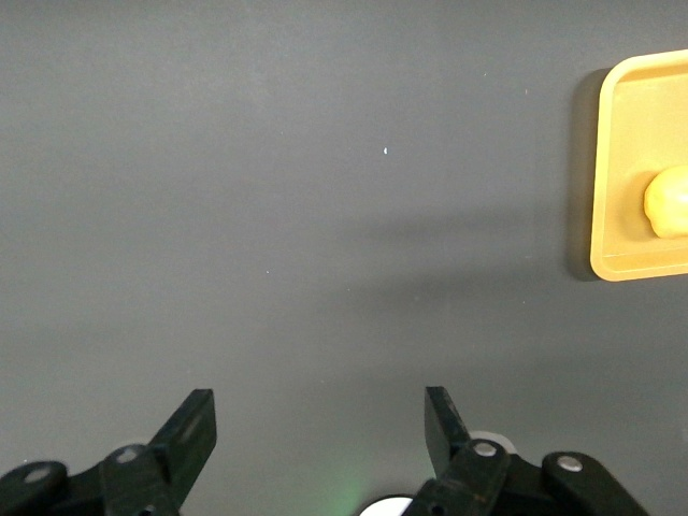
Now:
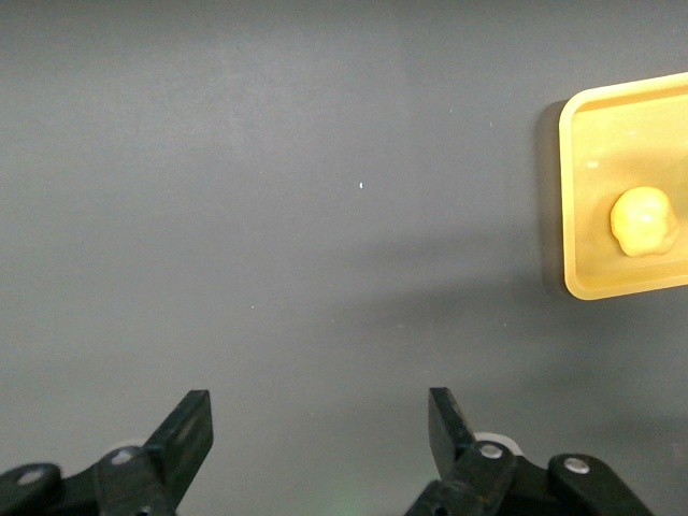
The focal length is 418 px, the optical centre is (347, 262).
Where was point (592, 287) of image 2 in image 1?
[619, 268]
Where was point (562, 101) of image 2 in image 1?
[605, 69]
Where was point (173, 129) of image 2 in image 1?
[192, 82]
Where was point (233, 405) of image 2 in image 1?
[244, 370]
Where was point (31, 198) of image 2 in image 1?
[44, 149]
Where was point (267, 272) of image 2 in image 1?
[283, 237]
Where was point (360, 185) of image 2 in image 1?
[385, 150]
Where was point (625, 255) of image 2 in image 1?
[656, 236]
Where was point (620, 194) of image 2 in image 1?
[658, 172]
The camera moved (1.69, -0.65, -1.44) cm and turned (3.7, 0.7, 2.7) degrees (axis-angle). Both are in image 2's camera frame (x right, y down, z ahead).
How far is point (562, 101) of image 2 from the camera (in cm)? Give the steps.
In image 1: (605, 69)
Lens distortion: small
Without the rotation = (605, 69) rotated by (-3.7, -0.7, -2.7) degrees = (583, 91)
Disparity in x = 583 − 562 = 21 px
Pixels from centre = 583 − 347 = 236 px
Depth = (focal length × move right − pixels from centre × move ahead) ÷ disparity = (418 × 1.69 − 236 × (-1.44)) ÷ 21 = (706.42 − (-339.84)) ÷ 21 = 1046.26 ÷ 21 = 49.8 cm
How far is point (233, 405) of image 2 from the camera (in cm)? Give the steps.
In image 1: (244, 370)
Lens distortion: small
Without the rotation = (244, 370) rotated by (-3.7, -0.7, -2.7) degrees = (242, 405)
Disparity in x = 242 − 233 = 9 px, too small to triangulate
Depth by eye ≈ 61.1 cm
